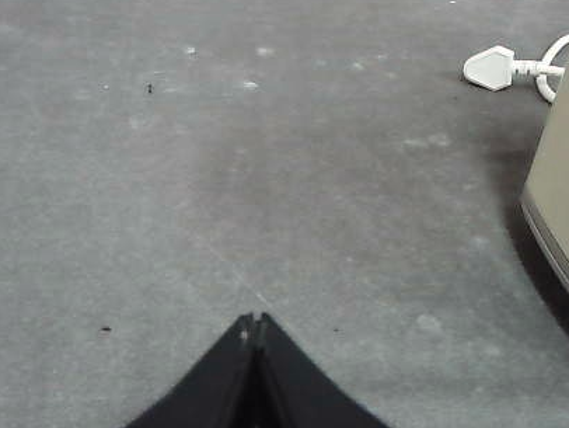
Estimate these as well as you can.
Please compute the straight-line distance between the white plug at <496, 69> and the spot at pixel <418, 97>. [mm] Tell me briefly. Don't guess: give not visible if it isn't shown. Estimated: 73 millimetres.
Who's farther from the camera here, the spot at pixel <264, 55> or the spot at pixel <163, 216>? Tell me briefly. The farther one is the spot at pixel <264, 55>.
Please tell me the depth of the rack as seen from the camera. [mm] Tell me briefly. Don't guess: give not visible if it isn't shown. not visible
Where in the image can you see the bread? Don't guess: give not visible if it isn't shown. not visible
